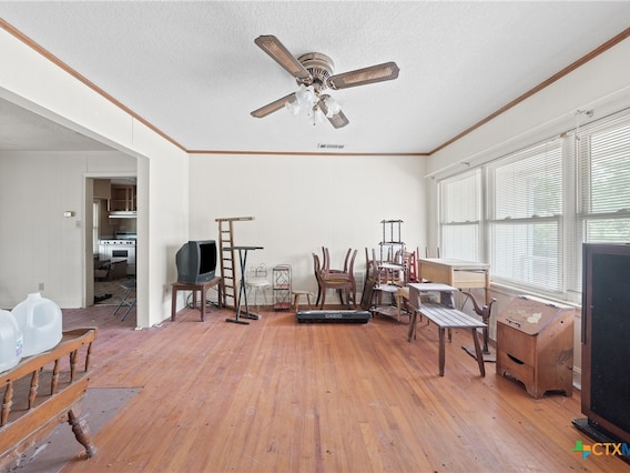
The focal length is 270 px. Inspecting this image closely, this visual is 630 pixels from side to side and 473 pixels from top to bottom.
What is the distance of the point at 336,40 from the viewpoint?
1.89m

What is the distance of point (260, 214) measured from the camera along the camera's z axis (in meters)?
4.69

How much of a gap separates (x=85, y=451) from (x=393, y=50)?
127 inches

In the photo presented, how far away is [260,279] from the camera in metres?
4.51

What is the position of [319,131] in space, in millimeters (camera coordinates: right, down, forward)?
(63, -1434, 3662)

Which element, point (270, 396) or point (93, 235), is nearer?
point (270, 396)

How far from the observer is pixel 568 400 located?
2.02 metres

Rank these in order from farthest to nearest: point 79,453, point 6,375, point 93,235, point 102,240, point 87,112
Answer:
point 102,240 → point 93,235 → point 87,112 → point 79,453 → point 6,375

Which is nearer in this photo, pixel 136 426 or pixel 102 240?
pixel 136 426

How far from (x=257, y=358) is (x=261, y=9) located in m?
2.81

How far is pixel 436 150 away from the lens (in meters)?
4.52

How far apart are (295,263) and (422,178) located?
2725mm

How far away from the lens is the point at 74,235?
424 cm

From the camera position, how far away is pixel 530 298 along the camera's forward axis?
2.39 metres

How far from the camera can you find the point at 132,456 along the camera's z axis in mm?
1471

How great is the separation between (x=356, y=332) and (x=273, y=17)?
126 inches

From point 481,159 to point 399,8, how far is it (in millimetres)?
2441

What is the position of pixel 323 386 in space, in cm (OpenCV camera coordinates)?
(6, 121, 216)

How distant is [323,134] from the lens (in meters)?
3.79

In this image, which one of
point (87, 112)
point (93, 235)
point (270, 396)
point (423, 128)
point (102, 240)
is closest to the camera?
point (270, 396)

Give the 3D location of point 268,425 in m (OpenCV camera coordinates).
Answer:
(-0.30, 1.22, 1.72)

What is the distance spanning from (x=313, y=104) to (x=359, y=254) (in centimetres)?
306

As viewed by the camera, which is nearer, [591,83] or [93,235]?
[591,83]
